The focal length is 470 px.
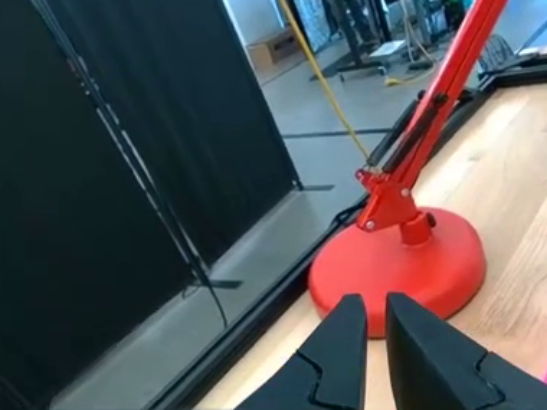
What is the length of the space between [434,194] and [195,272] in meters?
1.938

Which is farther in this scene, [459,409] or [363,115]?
[363,115]

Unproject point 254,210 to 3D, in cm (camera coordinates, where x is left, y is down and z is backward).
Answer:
(9.9, 3.4, -261.8)

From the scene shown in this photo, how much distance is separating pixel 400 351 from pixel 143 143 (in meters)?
2.149

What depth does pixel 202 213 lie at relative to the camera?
7.766 ft

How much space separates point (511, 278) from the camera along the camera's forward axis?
1.096ft

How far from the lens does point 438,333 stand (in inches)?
3.11

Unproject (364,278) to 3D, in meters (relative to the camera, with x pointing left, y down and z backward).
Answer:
(-0.073, 0.058, -0.362)

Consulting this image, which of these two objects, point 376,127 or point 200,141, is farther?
point 376,127

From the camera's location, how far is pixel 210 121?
2.399m

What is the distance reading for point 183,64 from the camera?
89.70 inches

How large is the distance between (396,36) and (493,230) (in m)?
4.263

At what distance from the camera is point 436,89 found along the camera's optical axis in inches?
13.41

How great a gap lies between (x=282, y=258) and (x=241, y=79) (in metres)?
0.984

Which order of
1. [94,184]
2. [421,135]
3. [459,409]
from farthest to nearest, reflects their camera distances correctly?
[94,184] → [421,135] → [459,409]

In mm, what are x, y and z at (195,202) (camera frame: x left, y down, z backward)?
(372, -11, -2331)

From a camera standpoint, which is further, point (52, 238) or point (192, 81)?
point (192, 81)

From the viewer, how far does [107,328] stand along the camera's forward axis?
202.7 cm

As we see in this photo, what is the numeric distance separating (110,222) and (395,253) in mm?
1826

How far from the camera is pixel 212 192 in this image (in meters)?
2.411

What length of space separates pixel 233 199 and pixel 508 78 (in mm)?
1939

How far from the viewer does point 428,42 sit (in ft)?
13.906

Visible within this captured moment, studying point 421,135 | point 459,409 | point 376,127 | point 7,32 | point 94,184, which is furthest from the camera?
point 376,127
